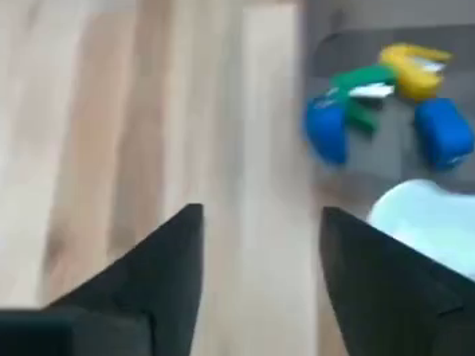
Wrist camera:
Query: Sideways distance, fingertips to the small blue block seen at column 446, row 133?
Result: 113 mm right.
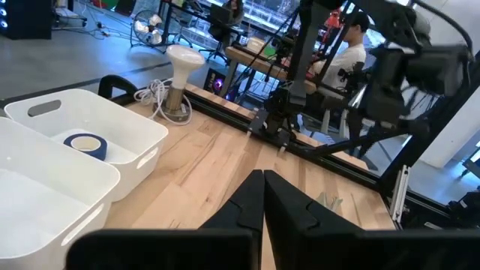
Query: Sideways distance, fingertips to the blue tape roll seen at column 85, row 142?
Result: 270 mm left.
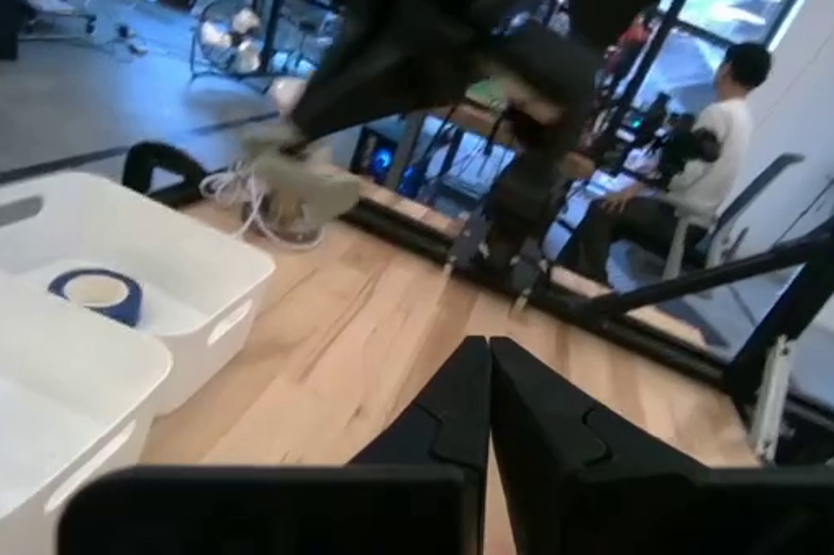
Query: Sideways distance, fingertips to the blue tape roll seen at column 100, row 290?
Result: 273 mm left.
